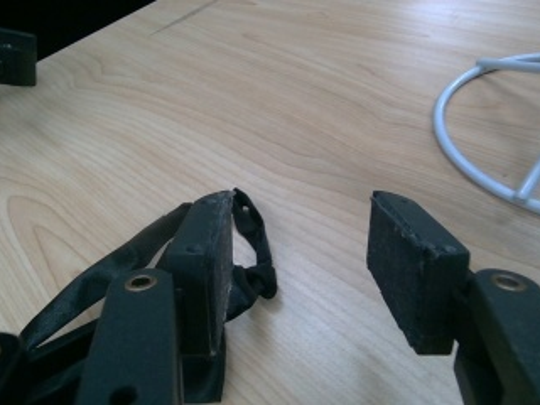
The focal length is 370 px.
Report the depth value at the surface at x=117, y=313.
=> 61mm
distance the surface at x=259, y=90 and the surface at x=306, y=279
=> 153mm
How much distance separates the camera from the surface at x=306, y=279?
=> 159mm
How far from the camera would you say the surface at x=194, y=280 is?
=> 73mm
Kindly provide the distance between the surface at x=24, y=240 and the surface at x=498, y=306.
=> 223mm
